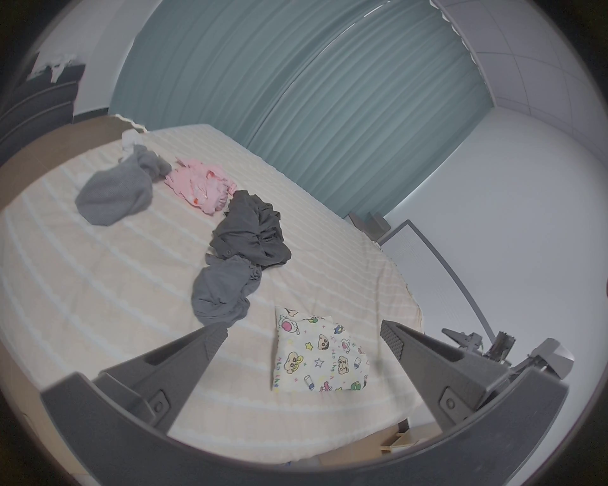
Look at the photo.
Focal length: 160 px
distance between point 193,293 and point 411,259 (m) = 1.607
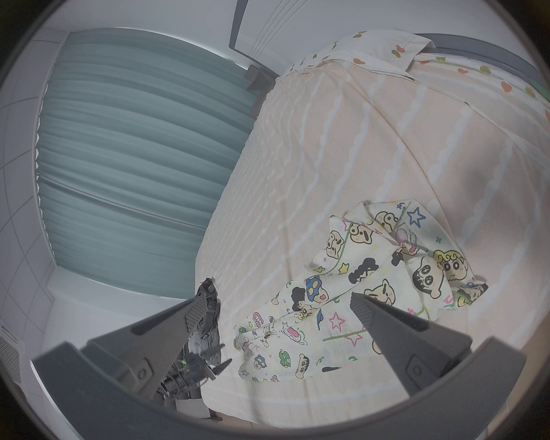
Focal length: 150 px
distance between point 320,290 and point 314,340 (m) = 0.105
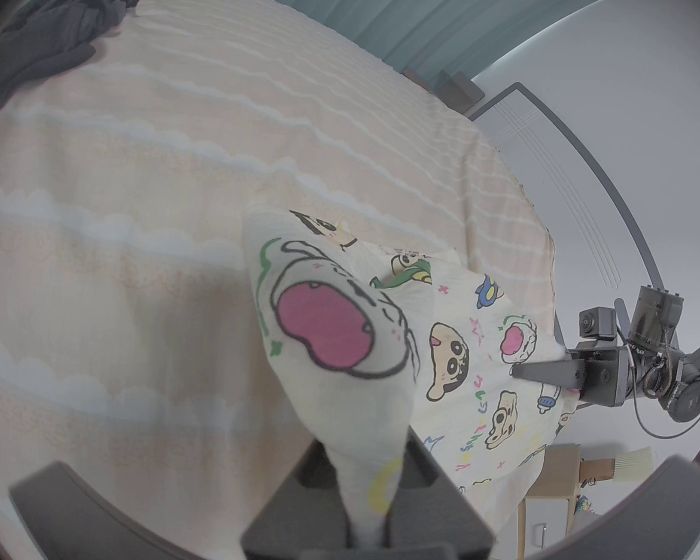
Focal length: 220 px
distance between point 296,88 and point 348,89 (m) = 0.145
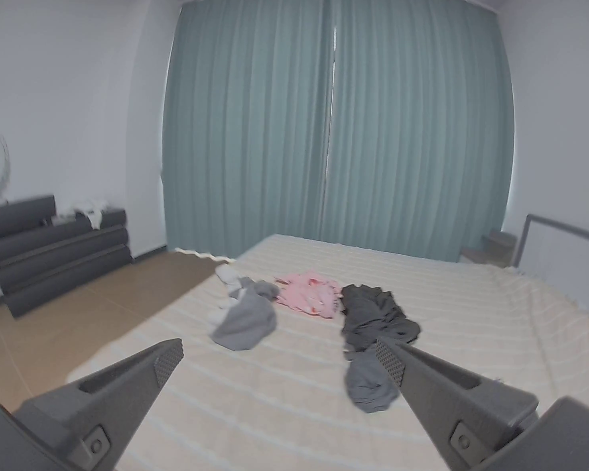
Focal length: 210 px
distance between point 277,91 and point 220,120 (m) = 0.572
